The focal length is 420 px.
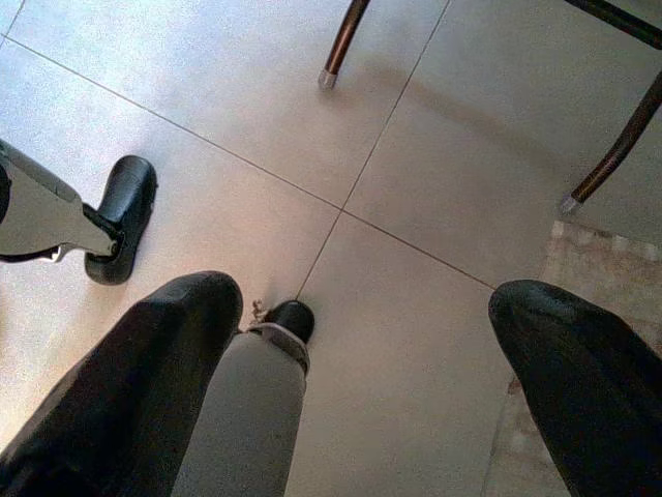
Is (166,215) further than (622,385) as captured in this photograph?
Yes

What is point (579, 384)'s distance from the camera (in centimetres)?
7.1

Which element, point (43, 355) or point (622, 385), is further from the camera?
point (43, 355)

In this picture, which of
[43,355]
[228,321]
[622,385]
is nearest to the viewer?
[622,385]

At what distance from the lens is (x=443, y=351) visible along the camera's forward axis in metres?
0.63

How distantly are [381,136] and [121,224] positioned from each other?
0.39 m

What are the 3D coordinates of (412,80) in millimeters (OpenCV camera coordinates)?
(122, -247, 625)

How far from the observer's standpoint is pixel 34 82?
24.40 inches

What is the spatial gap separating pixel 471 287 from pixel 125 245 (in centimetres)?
50.9

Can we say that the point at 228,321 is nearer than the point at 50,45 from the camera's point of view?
Yes

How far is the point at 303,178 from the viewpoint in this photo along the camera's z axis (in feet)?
2.05

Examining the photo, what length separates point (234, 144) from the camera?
623 mm

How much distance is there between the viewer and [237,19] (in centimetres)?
62.3

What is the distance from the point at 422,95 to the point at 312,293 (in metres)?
0.34

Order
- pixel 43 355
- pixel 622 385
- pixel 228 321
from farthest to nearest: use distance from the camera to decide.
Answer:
pixel 43 355
pixel 228 321
pixel 622 385

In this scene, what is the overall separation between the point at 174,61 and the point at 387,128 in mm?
337

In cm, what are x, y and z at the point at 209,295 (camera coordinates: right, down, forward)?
(-2.5, 1.1, 8.7)

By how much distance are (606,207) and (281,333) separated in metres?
0.57

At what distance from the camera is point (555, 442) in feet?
0.26

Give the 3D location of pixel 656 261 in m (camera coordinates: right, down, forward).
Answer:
(0.499, 0.027, 0.633)

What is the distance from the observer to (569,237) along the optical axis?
632 mm

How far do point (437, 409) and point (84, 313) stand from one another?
547 millimetres

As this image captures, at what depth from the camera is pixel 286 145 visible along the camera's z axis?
2.045 ft
